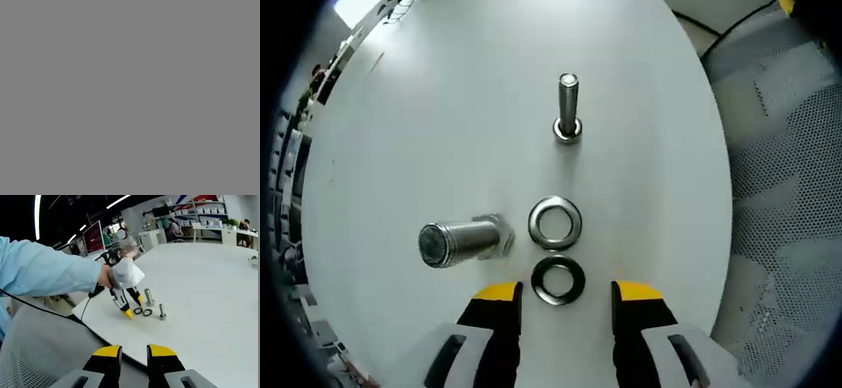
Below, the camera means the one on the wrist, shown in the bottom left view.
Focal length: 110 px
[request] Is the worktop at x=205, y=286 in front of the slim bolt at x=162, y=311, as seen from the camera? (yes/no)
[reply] no
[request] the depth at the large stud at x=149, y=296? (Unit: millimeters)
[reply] 381 millimeters
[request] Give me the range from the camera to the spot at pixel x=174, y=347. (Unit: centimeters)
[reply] 23.5 centimeters
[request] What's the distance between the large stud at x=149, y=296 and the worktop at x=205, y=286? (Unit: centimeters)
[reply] 24.2 centimeters
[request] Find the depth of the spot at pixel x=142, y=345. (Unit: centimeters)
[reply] 27.4 centimeters
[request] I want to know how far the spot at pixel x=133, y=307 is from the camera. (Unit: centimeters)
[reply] 42.7 centimeters
